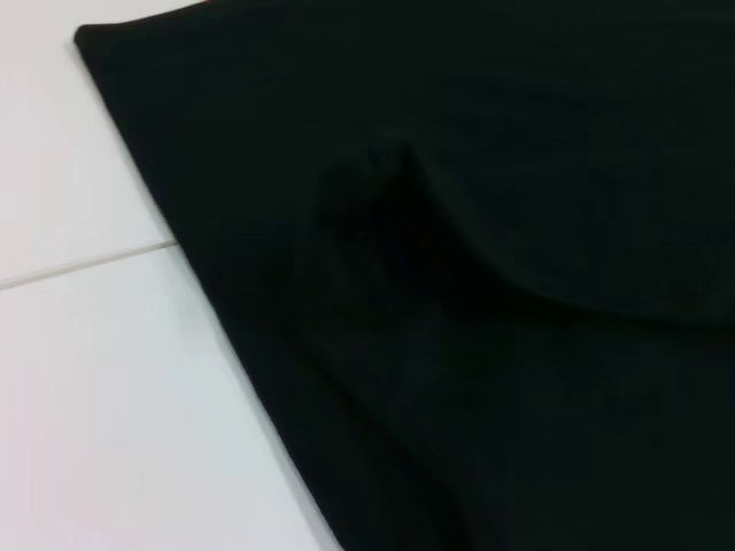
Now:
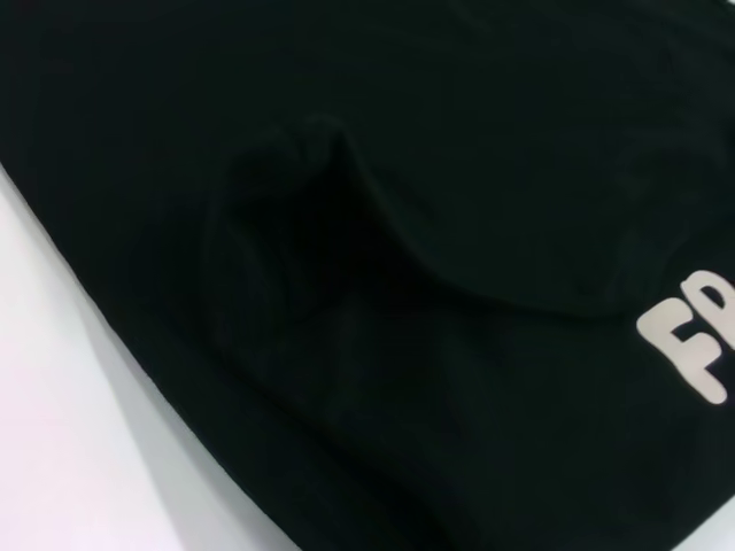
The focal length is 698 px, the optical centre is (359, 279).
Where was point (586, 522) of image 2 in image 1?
out of view
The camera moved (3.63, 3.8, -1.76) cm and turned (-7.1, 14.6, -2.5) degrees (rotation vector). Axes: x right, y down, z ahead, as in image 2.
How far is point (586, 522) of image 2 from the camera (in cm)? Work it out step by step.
Same point in image 1: out of view, so can't triangulate
Depth by eye ≈ 22.9 cm
